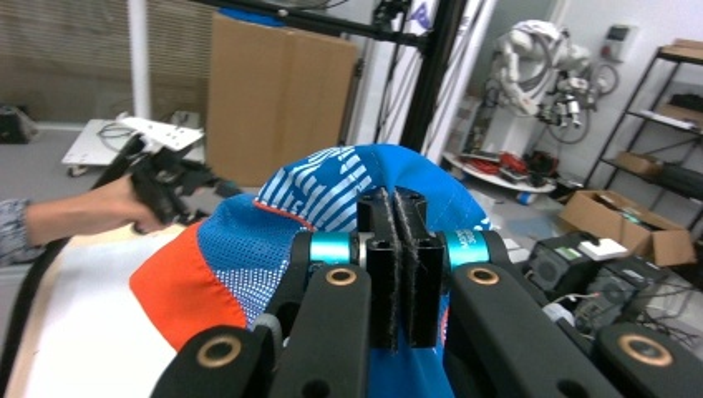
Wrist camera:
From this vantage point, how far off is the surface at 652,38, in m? 2.74 meters
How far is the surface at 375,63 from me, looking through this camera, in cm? 188 centimeters
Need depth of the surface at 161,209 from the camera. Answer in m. 0.42 meters
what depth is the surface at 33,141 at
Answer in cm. 204 centimeters
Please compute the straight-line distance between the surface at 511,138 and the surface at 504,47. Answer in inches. 30 inches
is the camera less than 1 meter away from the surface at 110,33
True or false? false
